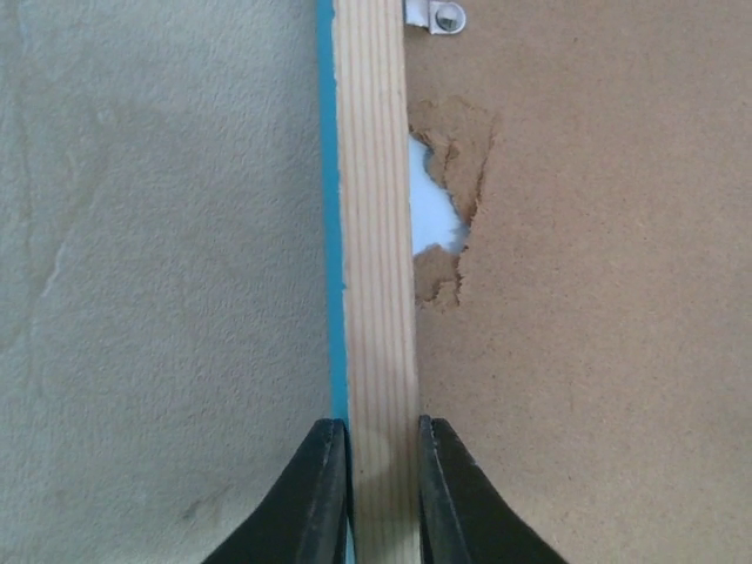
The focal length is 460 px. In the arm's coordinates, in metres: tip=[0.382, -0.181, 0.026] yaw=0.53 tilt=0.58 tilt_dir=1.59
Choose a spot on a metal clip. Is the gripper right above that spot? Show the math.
Metal clip: at (444, 18)
Going straight down, the gripper lands at: (383, 445)
Offset right in the picture ≈ 0.019 m
Offset up in the picture ≈ 0.097 m
Picture right, in the arm's axes = (cos(yaw), sin(yaw)) = (cos(0.53), sin(0.53)) = (0.863, 0.506)
Picture up, in the arm's axes = (-sin(yaw), cos(yaw)) = (-0.506, 0.863)
Move = offset right · picture right + offset up · picture up = 0.019 · (0.863, 0.506) + 0.097 · (-0.506, 0.863) = (-0.033, 0.093) m
New position = tip + move = (0.382, -0.181) + (-0.033, 0.093) = (0.349, -0.088) m
Length of the move = √((-0.033)² + 0.093²) = 0.099 m
Lined up (within 0.02 m)? 0.099 ≥ 0.02, so no
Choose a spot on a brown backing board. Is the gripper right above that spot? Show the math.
Brown backing board: at (585, 363)
Going straight down, the gripper lands at: (383, 445)
Offset right in the picture ≈ 0.053 m
Offset up in the picture ≈ 0.014 m
Picture right, in the arm's axes = (cos(yaw), sin(yaw)) = (cos(0.53), sin(0.53)) = (0.863, 0.506)
Picture up, in the arm's axes = (-sin(yaw), cos(yaw)) = (-0.506, 0.863)
Move = offset right · picture right + offset up · picture up = 0.053 · (0.863, 0.506) + 0.014 · (-0.506, 0.863) = (0.039, 0.039) m
New position = tip + move = (0.382, -0.181) + (0.039, 0.039) = (0.421, -0.142) m
Length of the move = √(0.039² + 0.039²) = 0.055 m
Lined up (within 0.02 m)? 0.055 ≥ 0.02, so no
